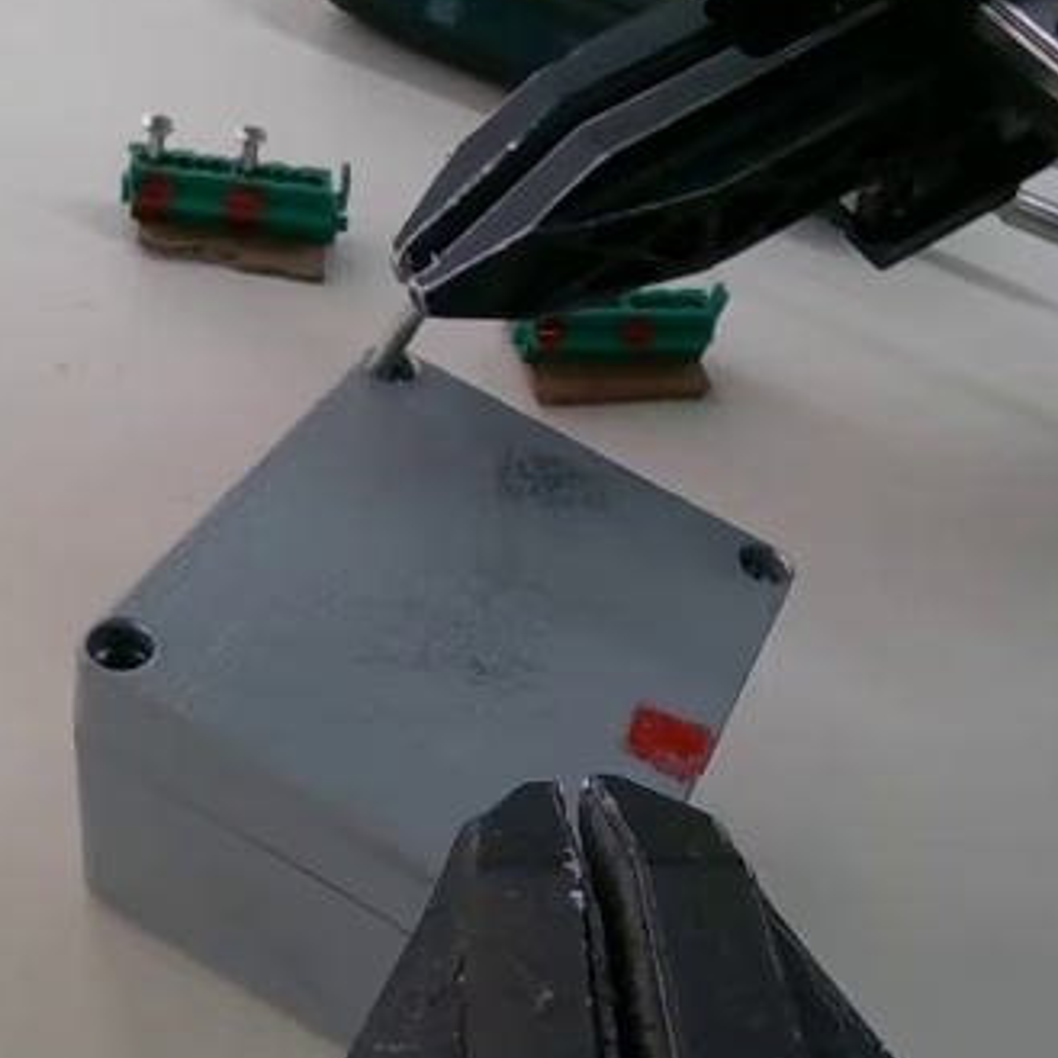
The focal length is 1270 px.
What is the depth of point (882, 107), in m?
0.16
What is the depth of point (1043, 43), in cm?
14.8
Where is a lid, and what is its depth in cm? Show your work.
Pixel: (451, 580)
Endpoints: (207, 516), (682, 793)
Apparent size = sqrt((682 - 207)^2 + (793 - 516)^2) = 550 px
Real size: about 6.8 cm
Distance from the camera = focal length * real size / apparent size = 1270 * 6.8 / 550 = 15.7 cm
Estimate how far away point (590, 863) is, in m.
0.08
